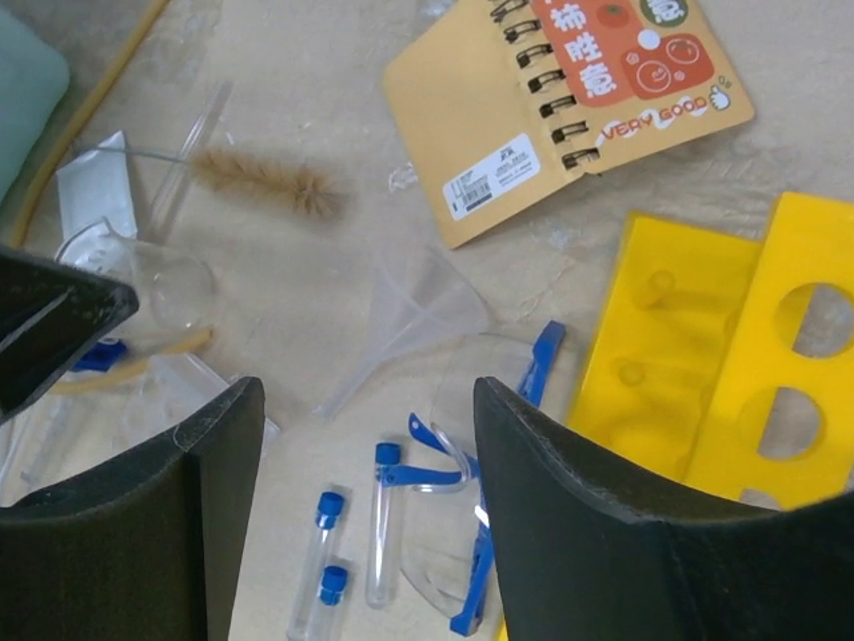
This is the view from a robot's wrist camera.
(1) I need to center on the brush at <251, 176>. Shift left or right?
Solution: left
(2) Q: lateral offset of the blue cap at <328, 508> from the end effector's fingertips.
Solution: 2 centimeters left
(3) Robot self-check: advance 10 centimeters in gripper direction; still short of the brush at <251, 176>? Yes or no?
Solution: yes
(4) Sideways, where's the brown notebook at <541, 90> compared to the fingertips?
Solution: 7 centimeters right
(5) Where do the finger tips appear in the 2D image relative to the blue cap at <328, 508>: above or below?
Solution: above
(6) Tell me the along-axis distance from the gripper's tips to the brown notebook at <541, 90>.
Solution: ~16 centimeters
